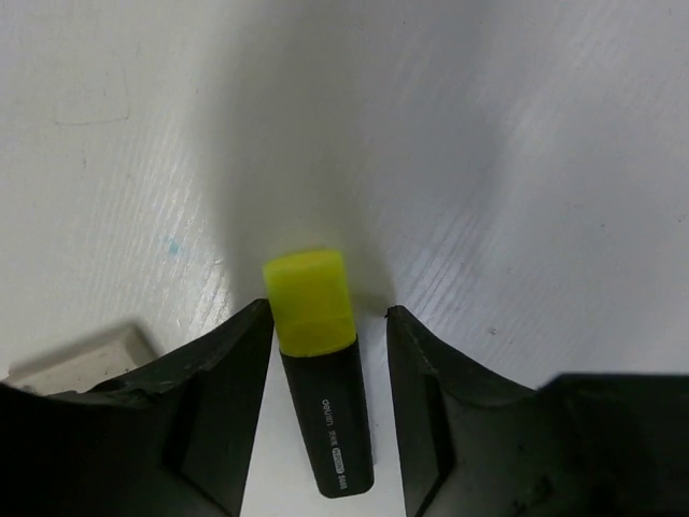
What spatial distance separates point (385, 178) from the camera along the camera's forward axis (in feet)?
0.446

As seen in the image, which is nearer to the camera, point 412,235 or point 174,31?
point 174,31

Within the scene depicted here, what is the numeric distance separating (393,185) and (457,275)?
0.040 meters

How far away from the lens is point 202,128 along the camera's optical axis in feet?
0.418

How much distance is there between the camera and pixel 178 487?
72 mm

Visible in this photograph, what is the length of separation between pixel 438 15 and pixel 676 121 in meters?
0.086

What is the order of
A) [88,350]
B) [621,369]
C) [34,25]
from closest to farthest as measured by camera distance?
[34,25]
[88,350]
[621,369]

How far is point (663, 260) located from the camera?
0.153m

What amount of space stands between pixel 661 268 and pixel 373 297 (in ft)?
0.353

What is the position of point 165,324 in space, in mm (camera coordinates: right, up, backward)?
(-64, -22, -150)

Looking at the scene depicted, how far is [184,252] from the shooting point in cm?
14.1

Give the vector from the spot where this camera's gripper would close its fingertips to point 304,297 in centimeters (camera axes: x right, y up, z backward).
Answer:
(-0.7, 0.6, 1.7)

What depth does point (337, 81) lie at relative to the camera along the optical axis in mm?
125

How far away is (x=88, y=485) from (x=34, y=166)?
0.115 m

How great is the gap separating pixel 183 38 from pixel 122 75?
0.069 feet

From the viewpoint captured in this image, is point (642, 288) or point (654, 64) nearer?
point (654, 64)

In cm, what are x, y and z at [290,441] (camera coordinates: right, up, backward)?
(-2.2, -7.3, -17.2)

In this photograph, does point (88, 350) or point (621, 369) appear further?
point (621, 369)

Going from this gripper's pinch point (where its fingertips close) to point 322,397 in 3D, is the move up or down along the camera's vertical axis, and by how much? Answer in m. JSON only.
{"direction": "down", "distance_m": 0.030}

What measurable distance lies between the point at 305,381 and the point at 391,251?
0.052m

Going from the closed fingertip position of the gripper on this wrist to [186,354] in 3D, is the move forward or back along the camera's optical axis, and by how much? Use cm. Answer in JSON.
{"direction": "back", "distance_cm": 5.7}

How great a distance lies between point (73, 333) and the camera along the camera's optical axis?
0.488 ft

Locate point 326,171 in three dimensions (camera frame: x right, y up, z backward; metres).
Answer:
(-0.006, 0.029, -0.134)

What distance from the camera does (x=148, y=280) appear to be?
14.4cm

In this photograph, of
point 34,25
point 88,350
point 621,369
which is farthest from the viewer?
point 621,369

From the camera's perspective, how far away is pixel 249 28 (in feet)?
0.389

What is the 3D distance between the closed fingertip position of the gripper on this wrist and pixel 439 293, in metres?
0.041
